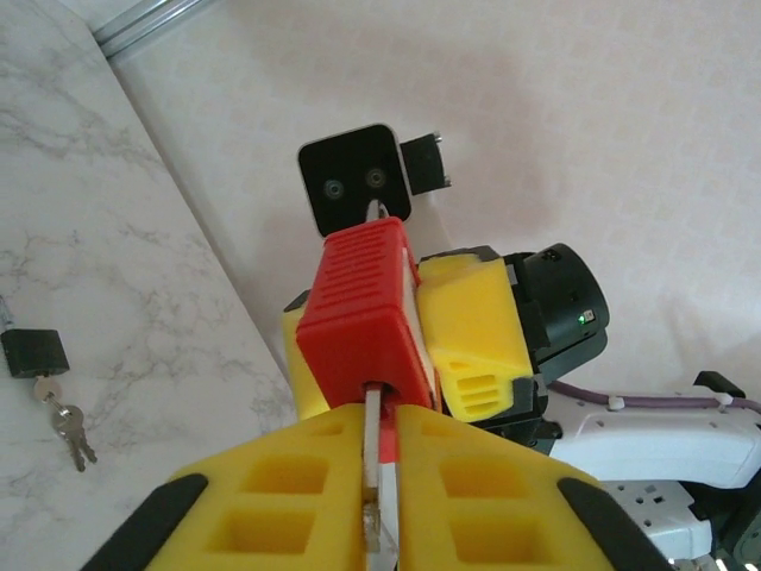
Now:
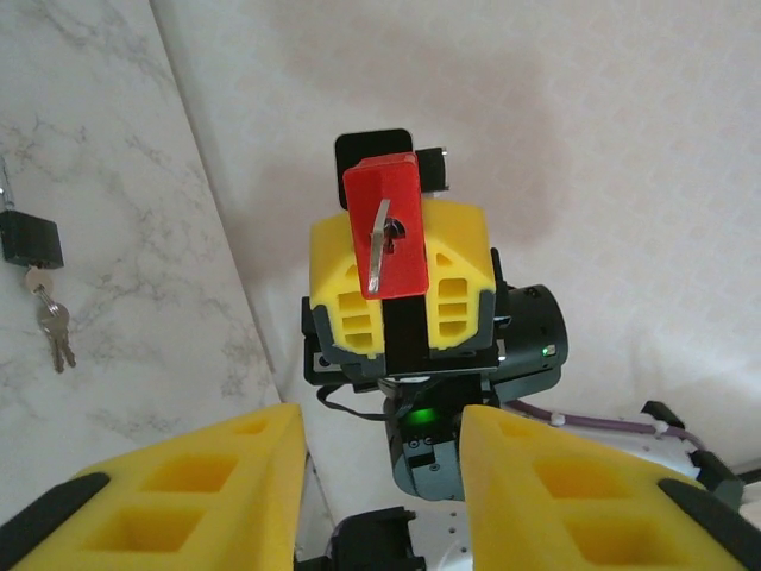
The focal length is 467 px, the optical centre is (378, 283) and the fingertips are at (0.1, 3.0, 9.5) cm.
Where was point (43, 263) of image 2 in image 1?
[49, 371]
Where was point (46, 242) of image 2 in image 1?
[49, 350]
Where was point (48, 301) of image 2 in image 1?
[58, 407]
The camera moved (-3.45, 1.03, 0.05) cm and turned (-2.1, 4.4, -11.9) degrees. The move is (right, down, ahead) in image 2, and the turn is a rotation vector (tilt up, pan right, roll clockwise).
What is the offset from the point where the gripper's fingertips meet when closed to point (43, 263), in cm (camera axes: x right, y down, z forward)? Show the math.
In image 1: (49, 371)
Lens distortion: small
With the camera's turn undone = (49, 371) rotated by (2.1, -4.4, 11.9) degrees = (-17, 281)
Shift in x = -17 − 43 = -60 px
Pixels from centre = -17 − 378 = -395 px
Depth = (focal length × move right − pixels from centre × move ahead) / shift = (467 × (-3.45) − (-395) × 0.05) / (-60) = (-1611.15 − (-19.75)) / (-60) = -1591.4 / (-60) = 26.5 cm
Right of the camera ≈ -19.3 cm
Down from the camera ≈ -1.2 cm
Offset = (right, down, depth) − fingertips = (-19.3, -1.2, 26.5) − (0.1, 3.0, 9.5) = (-19.4, -4.2, 17.0) cm
Would the fingertips close on that exact spot? no
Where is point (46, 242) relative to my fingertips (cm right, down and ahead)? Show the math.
In image 1: (49, 350)
Lens distortion: small
With the camera's turn undone = (49, 350) rotated by (2.1, -4.4, 11.9) degrees = (-12, 259)
Shift in x = -12 − 46 = -58 px
Pixels from centre = -12 − 378 = -390 px
Depth = (focal length × move right − pixels from centre × move ahead) / shift = (467 × (-3.45) − (-390) × 0.05) / (-58) = (-1611.15 − (-19.5)) / (-58) = -1591.65 / (-58) = 27.4 cm
Right of the camera ≈ -19.7 cm
Down from the camera ≈ -2.5 cm
Offset = (right, down, depth) − fingertips = (-19.7, -2.5, 27.4) − (0.1, 3.0, 9.5) = (-19.8, -5.5, 17.9) cm
Would the fingertips close on that exact spot? no
